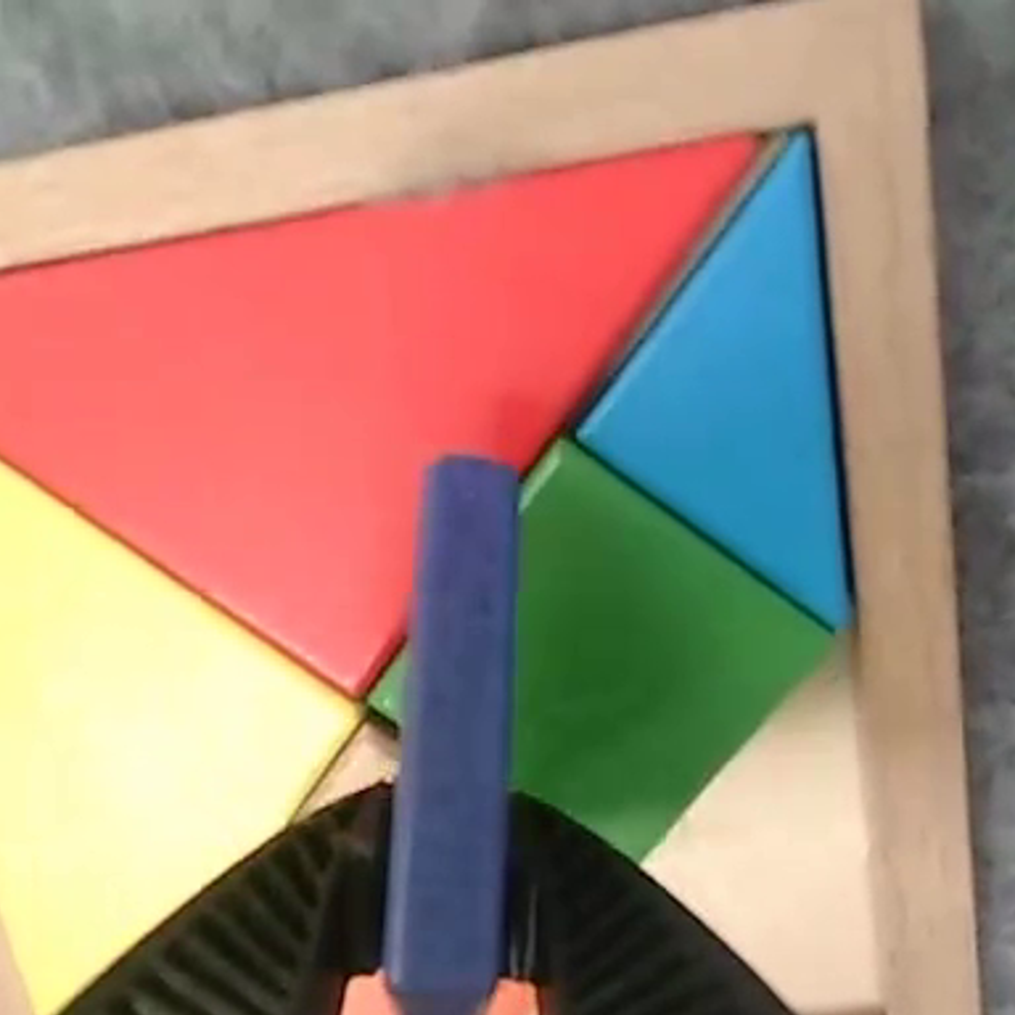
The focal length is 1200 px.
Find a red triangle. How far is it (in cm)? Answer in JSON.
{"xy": [289, 397], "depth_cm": 12.3}
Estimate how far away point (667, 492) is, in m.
0.122
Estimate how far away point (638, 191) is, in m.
0.113
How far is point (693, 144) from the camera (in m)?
0.111
